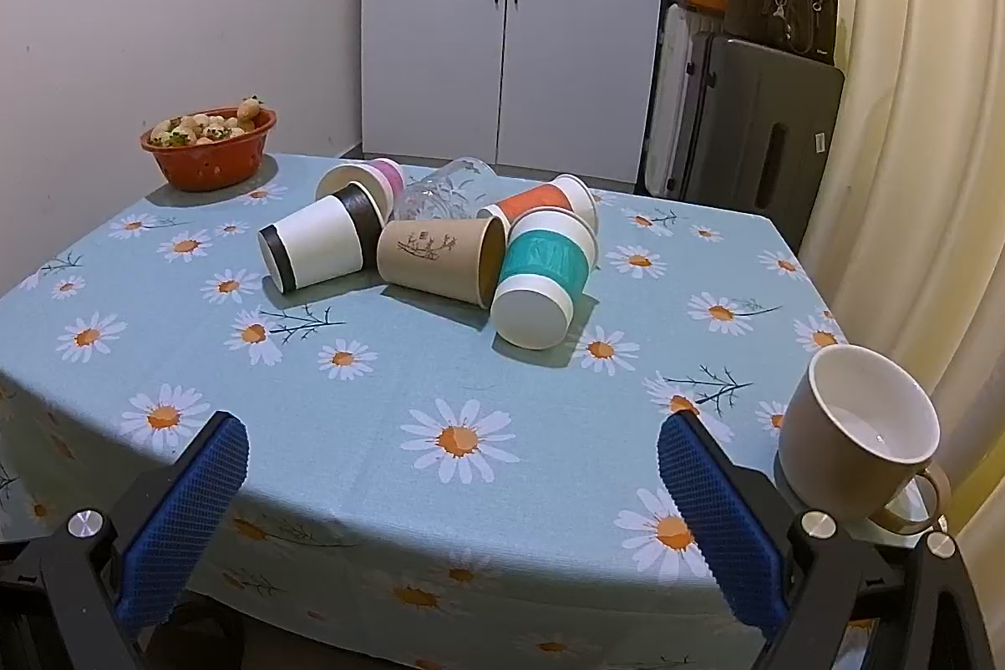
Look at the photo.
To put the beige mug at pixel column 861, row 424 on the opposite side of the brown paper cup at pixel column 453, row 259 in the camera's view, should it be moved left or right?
left
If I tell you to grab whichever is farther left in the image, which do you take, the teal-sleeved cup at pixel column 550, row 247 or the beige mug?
the teal-sleeved cup
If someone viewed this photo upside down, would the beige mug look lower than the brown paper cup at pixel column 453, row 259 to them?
no
